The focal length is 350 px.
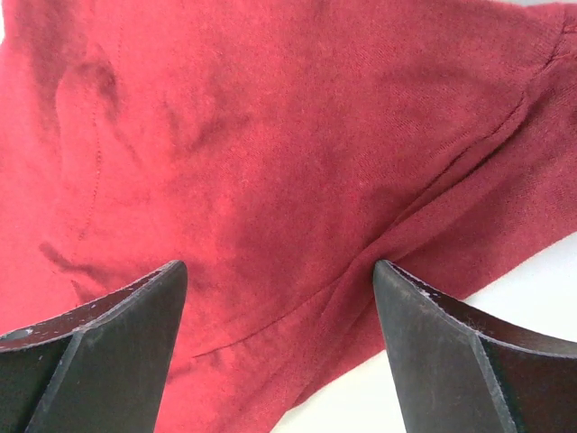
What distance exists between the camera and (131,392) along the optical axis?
0.310 feet

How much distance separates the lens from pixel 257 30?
5.51 inches

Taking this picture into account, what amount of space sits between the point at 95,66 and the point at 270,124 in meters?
0.099

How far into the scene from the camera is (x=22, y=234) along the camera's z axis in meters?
0.204

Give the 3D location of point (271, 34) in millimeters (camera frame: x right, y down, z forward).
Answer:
(-7, -73, 139)

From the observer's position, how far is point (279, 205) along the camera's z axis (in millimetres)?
147

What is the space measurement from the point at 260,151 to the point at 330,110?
32mm

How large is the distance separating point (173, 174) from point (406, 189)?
0.103 m

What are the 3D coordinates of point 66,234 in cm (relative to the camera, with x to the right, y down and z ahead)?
(-12.0, 0.8, 19.0)

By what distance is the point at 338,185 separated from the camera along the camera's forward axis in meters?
0.139

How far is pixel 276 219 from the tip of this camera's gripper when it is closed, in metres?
0.020

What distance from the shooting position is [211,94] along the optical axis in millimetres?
148

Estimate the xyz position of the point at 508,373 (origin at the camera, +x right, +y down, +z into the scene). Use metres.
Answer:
(0.038, 0.027, 0.061)

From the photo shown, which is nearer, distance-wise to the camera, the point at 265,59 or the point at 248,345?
the point at 265,59

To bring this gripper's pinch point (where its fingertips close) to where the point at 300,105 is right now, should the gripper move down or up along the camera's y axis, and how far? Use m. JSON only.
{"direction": "up", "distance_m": 0.065}

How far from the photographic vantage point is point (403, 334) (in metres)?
0.113

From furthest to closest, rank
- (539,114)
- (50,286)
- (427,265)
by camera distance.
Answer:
(50,286) → (427,265) → (539,114)

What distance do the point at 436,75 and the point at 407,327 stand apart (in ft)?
0.282

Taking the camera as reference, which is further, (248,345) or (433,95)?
(248,345)

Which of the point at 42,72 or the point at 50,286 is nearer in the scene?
the point at 42,72

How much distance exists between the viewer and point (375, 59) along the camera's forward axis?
0.418 feet

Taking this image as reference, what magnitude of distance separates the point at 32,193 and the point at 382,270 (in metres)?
0.193

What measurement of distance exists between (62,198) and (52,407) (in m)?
0.154

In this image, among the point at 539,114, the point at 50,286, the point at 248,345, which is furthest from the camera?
the point at 50,286

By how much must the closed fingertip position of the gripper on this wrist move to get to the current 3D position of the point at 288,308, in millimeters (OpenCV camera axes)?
(4, 19, 7)

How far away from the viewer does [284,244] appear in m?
0.150

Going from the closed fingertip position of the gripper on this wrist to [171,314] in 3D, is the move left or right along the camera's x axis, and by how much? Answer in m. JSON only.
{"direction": "left", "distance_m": 0.038}
